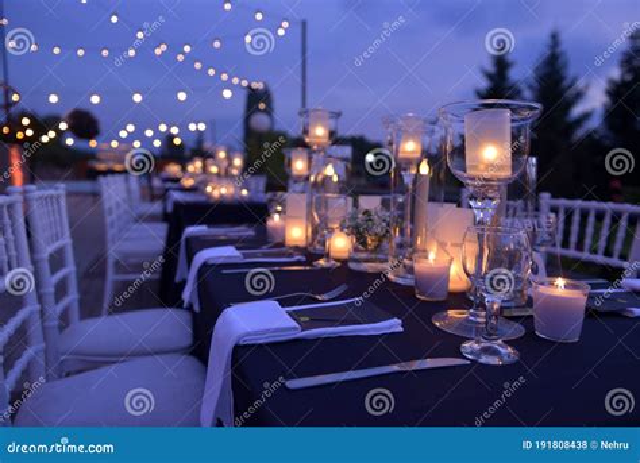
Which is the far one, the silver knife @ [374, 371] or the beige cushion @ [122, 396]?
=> Given the silver knife @ [374, 371] and the beige cushion @ [122, 396], the farther one from the lens is the beige cushion.
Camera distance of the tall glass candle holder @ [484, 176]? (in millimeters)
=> In this image, the depth of the tall glass candle holder @ [484, 176] is roughly 849 mm.
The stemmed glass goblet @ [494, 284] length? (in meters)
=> In the real world, the longest dimension of the stemmed glass goblet @ [494, 284] is about 0.176 m.
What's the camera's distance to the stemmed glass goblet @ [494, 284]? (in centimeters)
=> Looking through the camera, the stemmed glass goblet @ [494, 284] is about 79.2 cm away.
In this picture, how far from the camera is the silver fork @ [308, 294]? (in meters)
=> The z-distance from the camera to the silver fork @ [308, 294] is 1.010 m.
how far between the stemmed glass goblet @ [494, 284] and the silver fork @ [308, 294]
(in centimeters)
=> The stemmed glass goblet @ [494, 284] and the silver fork @ [308, 294] sit about 32.7 cm from each other.
